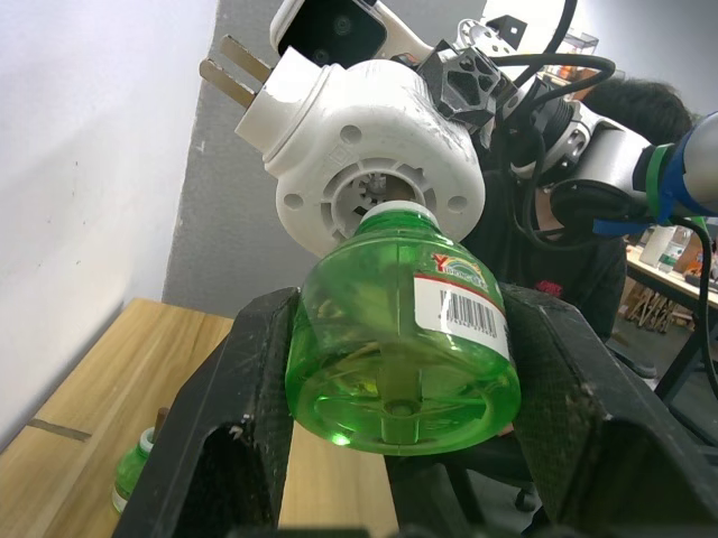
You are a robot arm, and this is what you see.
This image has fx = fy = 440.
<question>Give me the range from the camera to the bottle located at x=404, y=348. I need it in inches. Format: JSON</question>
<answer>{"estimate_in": 2.5}</answer>
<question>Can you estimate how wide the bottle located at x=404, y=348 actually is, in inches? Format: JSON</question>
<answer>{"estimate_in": 1.5}</answer>
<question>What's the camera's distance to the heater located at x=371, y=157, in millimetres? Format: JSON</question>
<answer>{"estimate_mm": 119}</answer>
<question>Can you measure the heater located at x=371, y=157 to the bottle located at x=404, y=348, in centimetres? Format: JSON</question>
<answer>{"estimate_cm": 6.9}</answer>
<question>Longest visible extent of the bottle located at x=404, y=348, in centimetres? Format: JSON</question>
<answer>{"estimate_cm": 5.3}</answer>
